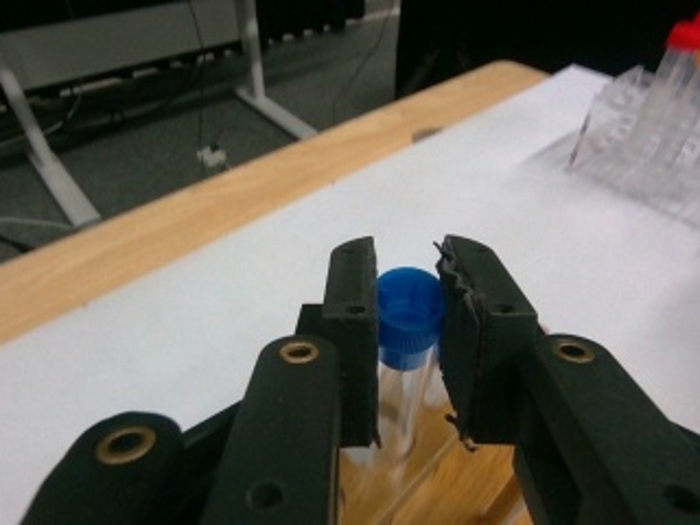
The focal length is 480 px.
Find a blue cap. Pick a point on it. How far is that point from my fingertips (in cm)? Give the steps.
Where the fingertips would meet: at (403, 294), depth ≈ 11.4 cm
Blue cap: at (410, 287), depth ≈ 9.7 cm
Ahead = object depth − fingertip depth = 9.7 − 11.4 = -1.7 cm
Right of the fingertips ≈ 0.0 cm
Down from the fingertips ≈ -0.3 cm
Straight-line distance = √(ahead² + right² + down²) = √((-1.7)² + 0.0² + (-0.3)²) = 1.7 cm
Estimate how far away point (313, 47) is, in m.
2.31
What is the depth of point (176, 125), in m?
1.70
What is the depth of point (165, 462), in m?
0.06
